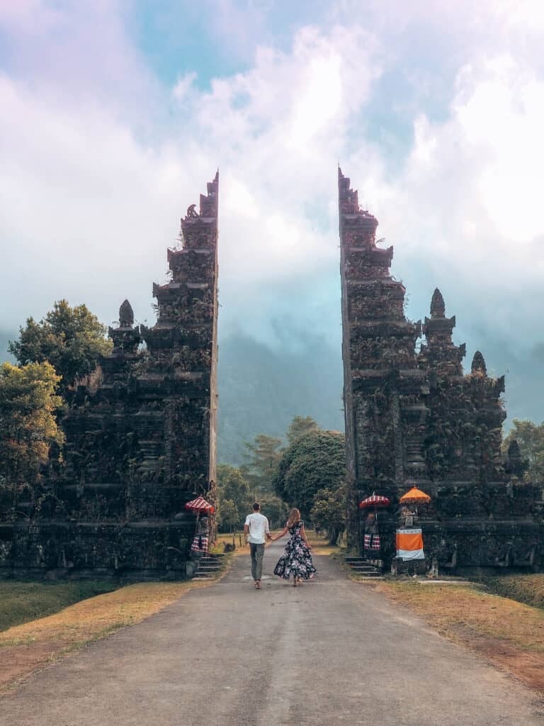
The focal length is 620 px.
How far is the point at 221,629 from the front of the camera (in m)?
10.4

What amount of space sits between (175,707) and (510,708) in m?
3.33

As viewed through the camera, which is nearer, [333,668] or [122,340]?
[333,668]

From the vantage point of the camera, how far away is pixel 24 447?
33375 millimetres

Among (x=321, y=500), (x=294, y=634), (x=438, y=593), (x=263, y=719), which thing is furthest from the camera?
(x=321, y=500)

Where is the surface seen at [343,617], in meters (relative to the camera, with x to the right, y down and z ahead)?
(1.38, 4.89, 11.89)

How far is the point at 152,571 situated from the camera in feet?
76.1

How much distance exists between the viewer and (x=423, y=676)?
24.0 ft

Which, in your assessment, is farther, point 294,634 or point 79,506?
point 79,506

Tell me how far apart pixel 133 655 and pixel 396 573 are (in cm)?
1390

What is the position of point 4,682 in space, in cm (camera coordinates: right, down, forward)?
(-307, 367, 712)

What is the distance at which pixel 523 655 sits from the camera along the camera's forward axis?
351 inches

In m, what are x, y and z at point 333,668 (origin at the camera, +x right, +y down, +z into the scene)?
(0.75, 3.74, 7.59)

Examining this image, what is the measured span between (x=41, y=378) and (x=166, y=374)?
11.9 metres

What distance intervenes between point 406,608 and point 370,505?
35.1ft

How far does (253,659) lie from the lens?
26.5 ft

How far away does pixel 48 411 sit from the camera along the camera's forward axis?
1384 inches

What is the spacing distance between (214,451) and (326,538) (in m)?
22.3

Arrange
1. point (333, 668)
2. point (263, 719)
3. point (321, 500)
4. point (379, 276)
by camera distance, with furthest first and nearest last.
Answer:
1. point (321, 500)
2. point (379, 276)
3. point (333, 668)
4. point (263, 719)

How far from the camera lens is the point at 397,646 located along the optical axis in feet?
29.9

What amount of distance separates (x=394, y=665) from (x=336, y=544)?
3472 centimetres

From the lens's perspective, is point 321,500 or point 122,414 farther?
point 321,500

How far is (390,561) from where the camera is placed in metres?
22.9
